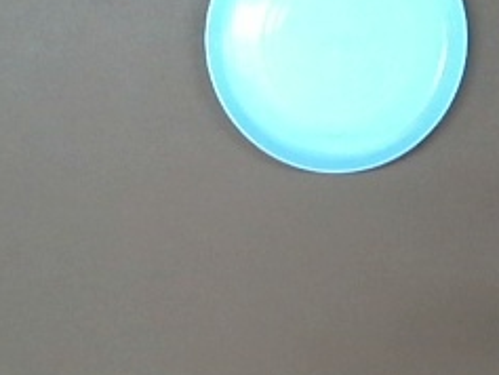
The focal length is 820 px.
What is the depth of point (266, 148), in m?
0.59
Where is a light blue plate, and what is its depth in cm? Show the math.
Pixel: (335, 15)
Edges: (205, 38), (466, 38)
Size in pixels = 466 - 205 = 261 px
Actual size ≈ 18.4 cm
Distance = focal length * actual size / size in pixels = 820 * 18.4 / 261 = 57.8 cm
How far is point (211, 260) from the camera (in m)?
0.62
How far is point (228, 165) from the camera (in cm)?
60.8
